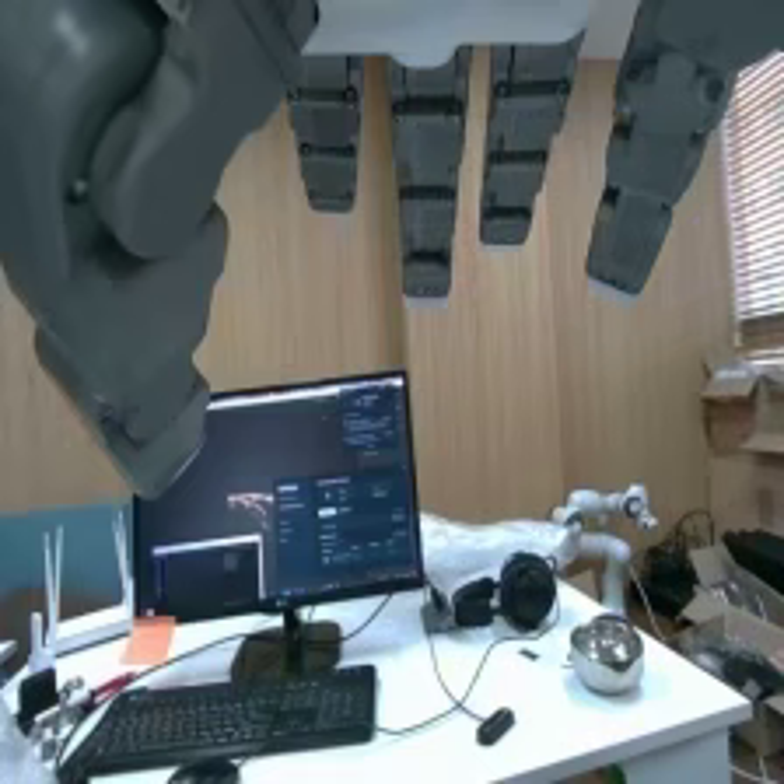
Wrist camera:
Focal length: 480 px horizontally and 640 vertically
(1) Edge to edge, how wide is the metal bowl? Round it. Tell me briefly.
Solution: That'd be about 4 inches.
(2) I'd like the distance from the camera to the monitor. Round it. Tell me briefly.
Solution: I'd say 37 inches.
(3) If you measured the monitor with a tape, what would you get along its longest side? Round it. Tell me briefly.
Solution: Approximately 21 inches.
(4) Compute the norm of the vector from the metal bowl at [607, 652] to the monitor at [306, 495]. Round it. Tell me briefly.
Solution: Roughly 22 inches in a straight line.
